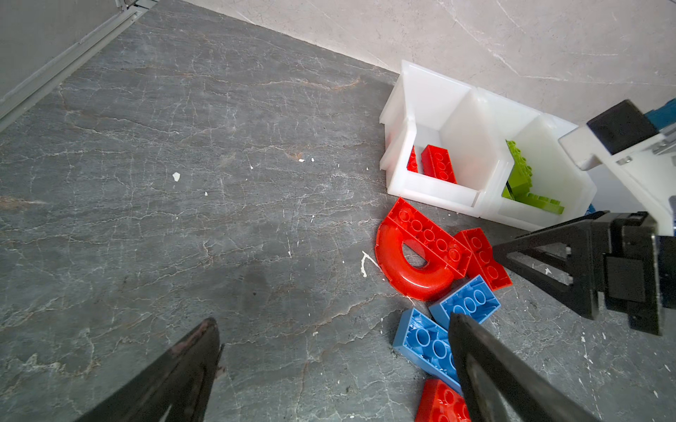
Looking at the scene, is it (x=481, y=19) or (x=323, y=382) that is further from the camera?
(x=481, y=19)

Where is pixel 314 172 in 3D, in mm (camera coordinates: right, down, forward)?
(-28, -30, 285)

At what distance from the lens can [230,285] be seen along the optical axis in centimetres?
19.9

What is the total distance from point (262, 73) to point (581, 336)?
20.21 inches

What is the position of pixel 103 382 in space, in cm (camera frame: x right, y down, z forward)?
(-15.0, 10.9, 15.2)

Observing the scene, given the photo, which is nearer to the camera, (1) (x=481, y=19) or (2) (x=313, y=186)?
(2) (x=313, y=186)

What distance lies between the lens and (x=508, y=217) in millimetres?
287

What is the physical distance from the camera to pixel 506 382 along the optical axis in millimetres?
61

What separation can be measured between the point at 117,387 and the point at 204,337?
0.421 feet

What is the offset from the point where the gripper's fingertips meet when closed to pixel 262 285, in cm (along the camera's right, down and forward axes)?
(-6.5, 1.9, 11.2)

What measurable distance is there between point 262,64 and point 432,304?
1.257ft

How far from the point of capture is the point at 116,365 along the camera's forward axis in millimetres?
157

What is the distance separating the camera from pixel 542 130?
1.152 ft

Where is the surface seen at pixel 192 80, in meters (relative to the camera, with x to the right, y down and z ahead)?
(-0.191, -0.146, 0.309)

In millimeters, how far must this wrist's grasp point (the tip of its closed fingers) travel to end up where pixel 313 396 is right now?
120

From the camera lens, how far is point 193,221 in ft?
0.72

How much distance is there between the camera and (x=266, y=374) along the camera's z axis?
17.5 centimetres

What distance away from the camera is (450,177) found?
1.009 ft

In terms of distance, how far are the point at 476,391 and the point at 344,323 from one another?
143 millimetres

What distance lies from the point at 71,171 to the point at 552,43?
2.438 ft

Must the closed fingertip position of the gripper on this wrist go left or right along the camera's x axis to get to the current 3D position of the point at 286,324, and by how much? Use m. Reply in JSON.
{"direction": "left", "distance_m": 0.042}

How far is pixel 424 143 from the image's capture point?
1.212 ft

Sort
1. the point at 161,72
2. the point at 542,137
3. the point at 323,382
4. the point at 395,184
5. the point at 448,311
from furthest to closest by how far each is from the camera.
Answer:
the point at 542,137 > the point at 161,72 > the point at 395,184 > the point at 448,311 > the point at 323,382

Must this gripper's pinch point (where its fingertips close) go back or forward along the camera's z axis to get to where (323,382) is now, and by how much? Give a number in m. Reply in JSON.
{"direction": "forward", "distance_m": 0.088}

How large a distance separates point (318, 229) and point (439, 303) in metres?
0.13

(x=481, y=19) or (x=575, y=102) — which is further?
(x=575, y=102)

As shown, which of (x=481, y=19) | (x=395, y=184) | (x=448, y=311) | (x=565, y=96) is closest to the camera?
(x=448, y=311)
